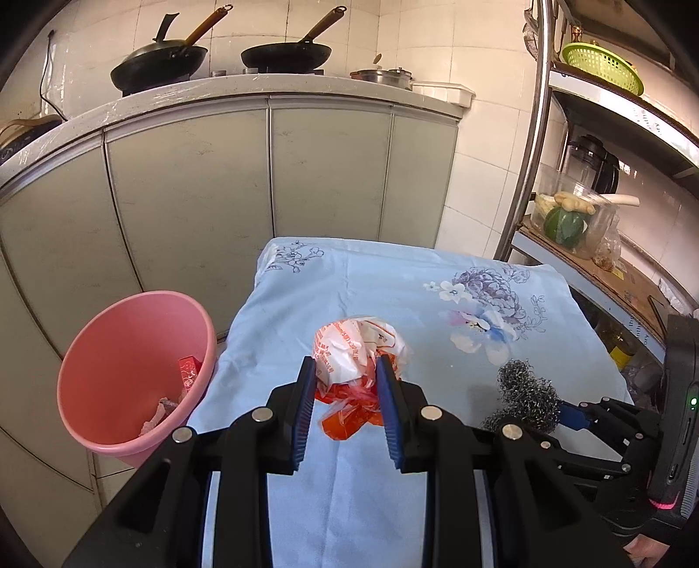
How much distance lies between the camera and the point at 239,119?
1.582 feet

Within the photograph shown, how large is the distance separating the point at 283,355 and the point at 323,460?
0.363ft

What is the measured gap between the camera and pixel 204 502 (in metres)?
0.053

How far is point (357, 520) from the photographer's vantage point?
0.456ft

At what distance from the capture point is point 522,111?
630mm

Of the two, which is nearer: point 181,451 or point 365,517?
point 181,451

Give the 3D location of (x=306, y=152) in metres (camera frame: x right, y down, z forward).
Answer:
(-0.109, -0.379, 0.633)

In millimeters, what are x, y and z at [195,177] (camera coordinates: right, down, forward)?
(-348, -273, 504)

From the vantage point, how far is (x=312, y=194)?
2.360 ft

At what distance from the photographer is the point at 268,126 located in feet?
1.747

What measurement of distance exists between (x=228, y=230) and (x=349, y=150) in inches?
16.07

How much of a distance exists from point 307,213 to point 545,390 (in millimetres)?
719

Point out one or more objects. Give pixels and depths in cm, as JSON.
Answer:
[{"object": "crumpled bag", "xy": [358, 345], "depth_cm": 12.2}]

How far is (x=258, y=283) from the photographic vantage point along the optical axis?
32.4 centimetres

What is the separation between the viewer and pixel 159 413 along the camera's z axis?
1.060 ft

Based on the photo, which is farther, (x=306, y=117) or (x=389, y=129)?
(x=389, y=129)

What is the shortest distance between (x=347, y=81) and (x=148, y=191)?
56.5cm

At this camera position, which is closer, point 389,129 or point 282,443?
point 282,443
